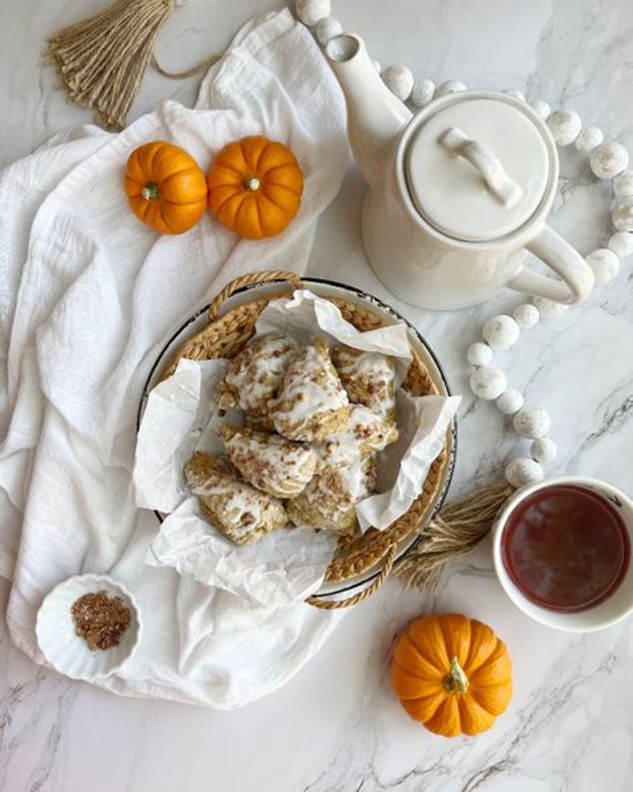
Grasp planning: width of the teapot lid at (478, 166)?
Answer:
0.088 meters.
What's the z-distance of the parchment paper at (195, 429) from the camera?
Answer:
0.893 meters.
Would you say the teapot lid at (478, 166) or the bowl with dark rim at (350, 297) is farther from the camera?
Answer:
The bowl with dark rim.
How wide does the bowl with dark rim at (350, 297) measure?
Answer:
0.209 meters.
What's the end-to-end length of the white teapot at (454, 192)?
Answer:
0.204 meters.
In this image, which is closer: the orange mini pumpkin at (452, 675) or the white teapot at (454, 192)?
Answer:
The white teapot.
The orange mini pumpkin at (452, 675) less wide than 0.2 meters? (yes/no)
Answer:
Yes.
